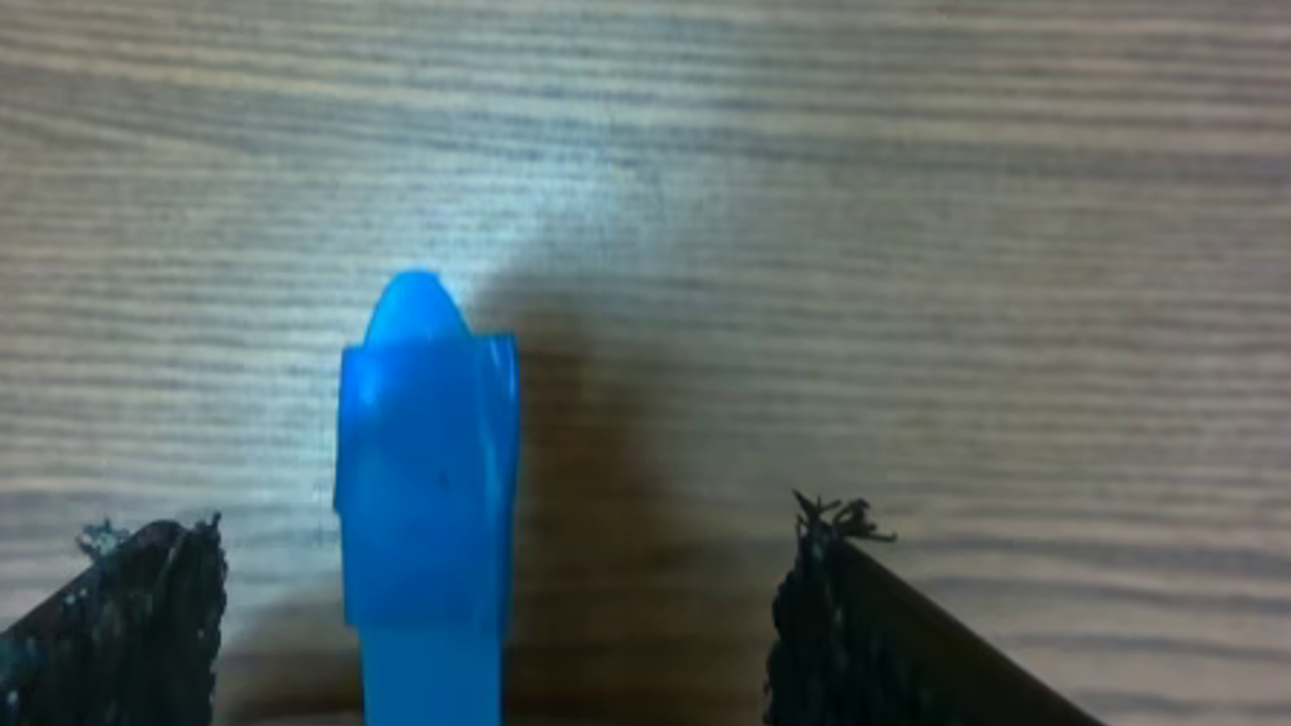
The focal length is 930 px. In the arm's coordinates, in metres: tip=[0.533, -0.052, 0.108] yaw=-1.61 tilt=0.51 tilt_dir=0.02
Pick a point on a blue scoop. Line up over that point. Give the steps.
Blue scoop: pixel (414, 480)
Going straight down, the gripper lands at: (528, 433)
Gap right in the picture ≈ -0.012 m
Gap up in the picture ≈ 0.006 m, ignoring height (the point only appears below the landing spot because of the viewpoint)
Picture right, in the arm's axes = (cos(yaw), sin(yaw)) = (cos(-1.61), sin(-1.61)) = (-0.039, -0.999)
Picture up, in the arm's axes = (-sin(yaw), cos(yaw)) = (0.999, -0.039)
Move = gap right · picture right + gap up · picture up = -0.012 · (-0.039, -0.999) + 0.006 · (0.999, -0.039) = (0.006, 0.012) m
New position = tip + move = (0.533, -0.052) + (0.006, 0.012) = (0.539, -0.040) m
Distance to move = √(0.006² + 0.012²) = 0.013 m
Already lined up (within 0.02 m)? 0.013 < 0.02, so yes
